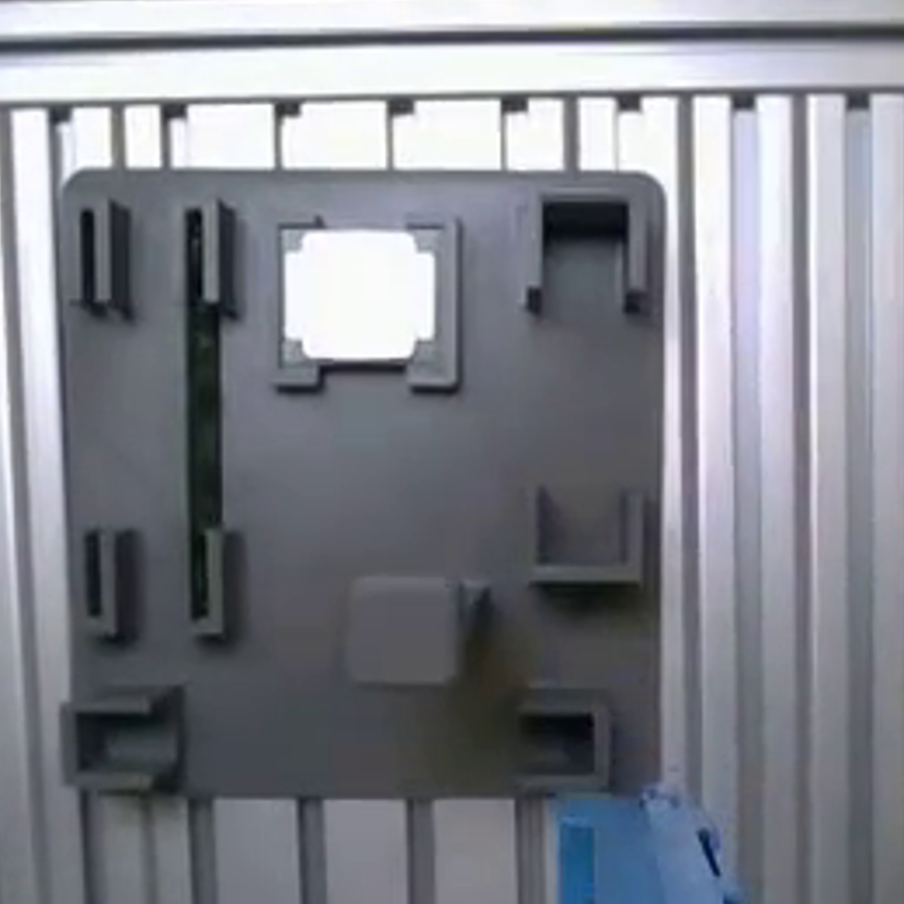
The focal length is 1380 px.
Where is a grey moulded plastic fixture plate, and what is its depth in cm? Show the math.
Position in the image: (366, 398)
Opposite edges: (361, 175), (361, 794)
Apparent size = 794 - 175 = 619 px
Real size ≈ 21.2 cm
Distance = focal length · real size / apparent size = 1380 · 21.2 / 619 = 47.3 cm
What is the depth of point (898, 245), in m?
0.48
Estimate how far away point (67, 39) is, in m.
0.47
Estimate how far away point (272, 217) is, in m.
0.47
